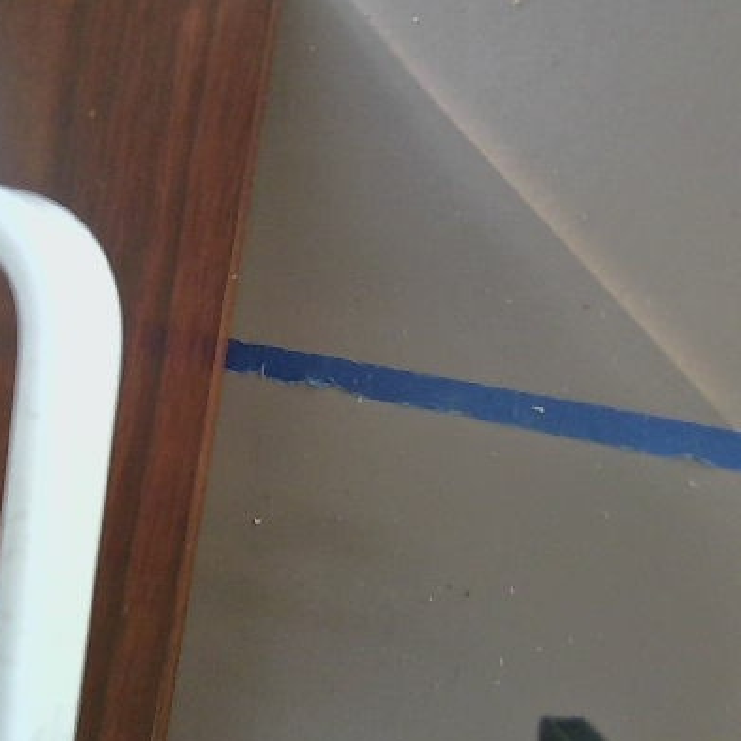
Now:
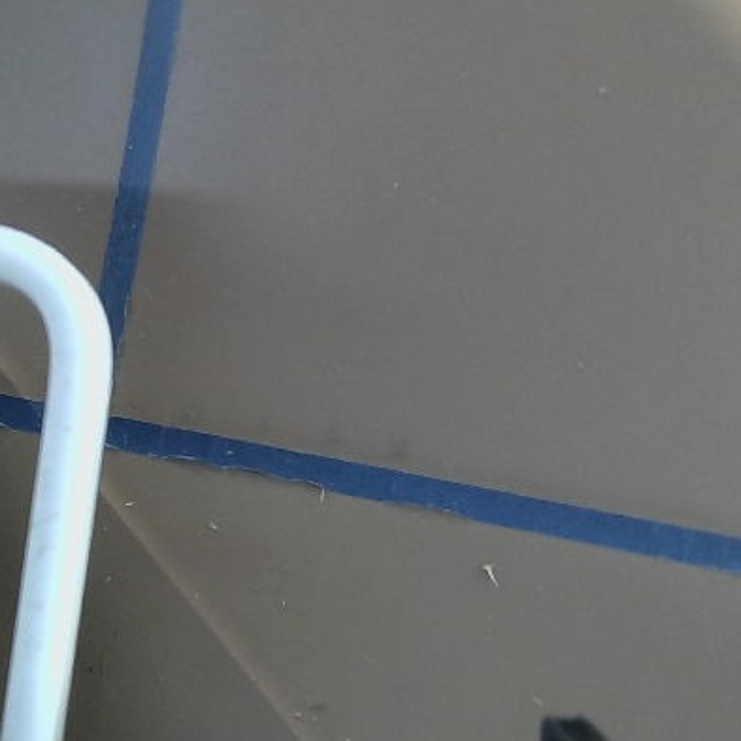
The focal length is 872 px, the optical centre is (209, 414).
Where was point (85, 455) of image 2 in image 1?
moved
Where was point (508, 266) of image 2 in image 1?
out of view
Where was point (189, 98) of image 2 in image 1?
out of view
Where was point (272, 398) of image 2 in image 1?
out of view
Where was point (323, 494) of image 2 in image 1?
out of view
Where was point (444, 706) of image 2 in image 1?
out of view
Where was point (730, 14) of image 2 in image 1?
out of view
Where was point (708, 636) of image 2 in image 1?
out of view
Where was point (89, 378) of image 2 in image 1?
moved
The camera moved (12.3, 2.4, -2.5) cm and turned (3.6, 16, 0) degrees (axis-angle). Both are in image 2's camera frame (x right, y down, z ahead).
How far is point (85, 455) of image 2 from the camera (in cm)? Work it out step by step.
Same point in image 1: it moved, so can't triangulate
Depth by eye ≈ 12.1 cm
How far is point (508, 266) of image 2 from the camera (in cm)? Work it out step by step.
Same point in image 1: out of view, so can't triangulate
Depth by eye ≈ 24.8 cm
